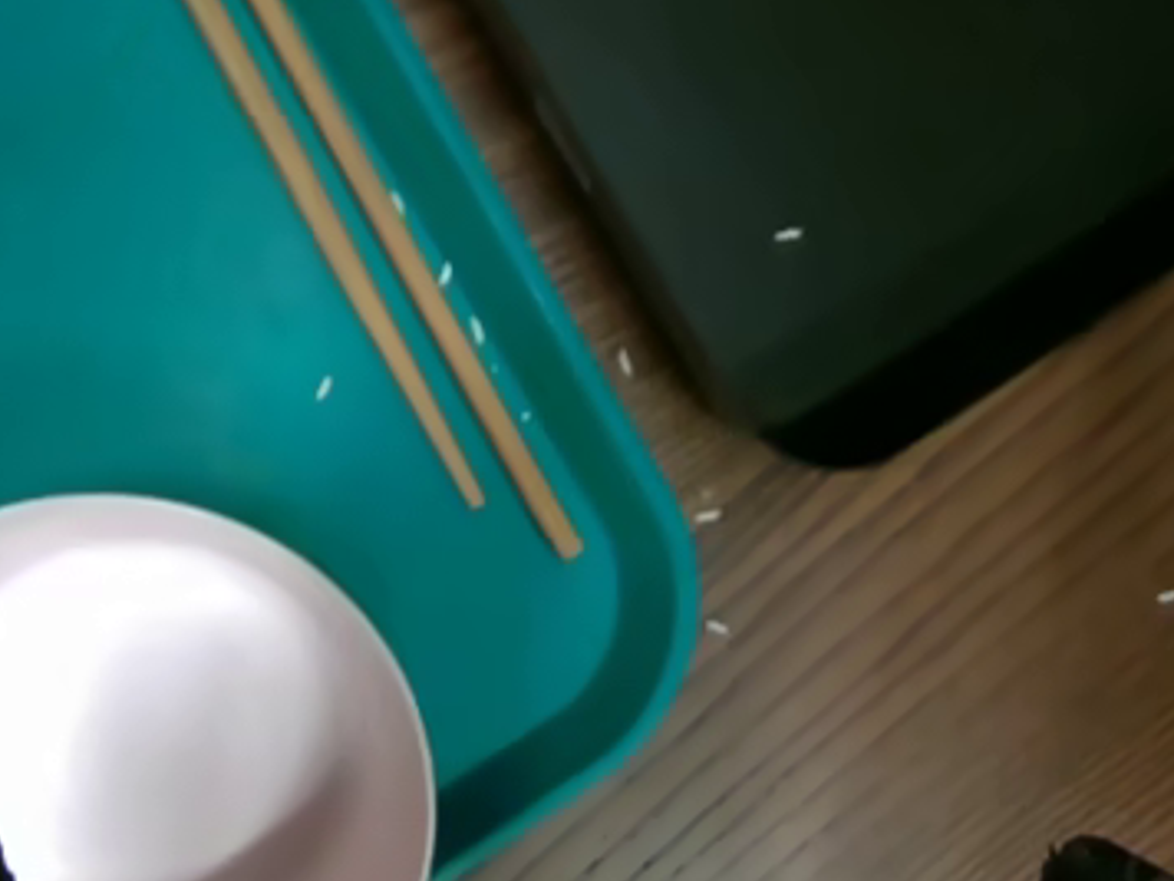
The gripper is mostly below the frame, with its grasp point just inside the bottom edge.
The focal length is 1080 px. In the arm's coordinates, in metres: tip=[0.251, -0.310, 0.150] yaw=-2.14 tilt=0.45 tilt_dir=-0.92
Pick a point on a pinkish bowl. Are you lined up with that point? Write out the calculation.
Pinkish bowl: pixel (97, 780)
Going straight down, the gripper lands at: (412, 624)
Gap right in the picture ~ -0.069 m
Gap up in the picture ~ -0.033 m
Picture right, in the arm's axes = (cos(yaw), sin(yaw)) = (cos(-2.14), sin(-2.14)) = (-0.539, -0.842)
Picture up, in the arm's axes = (-sin(yaw), cos(yaw)) = (0.842, -0.539)
Move = gap right * picture right + gap up * picture up = -0.069 * (-0.539, -0.842) + (-0.033) * (0.842, -0.539) = (0.009, 0.076) m
New position = tip + move = (0.251, -0.310) + (0.009, 0.076) = (0.260, -0.234) m
Length of the move = sqrt(0.009**2 + 0.076**2) = 0.077 m
Lined up (within 0.02 m)? 0.077 >= 0.02, so no
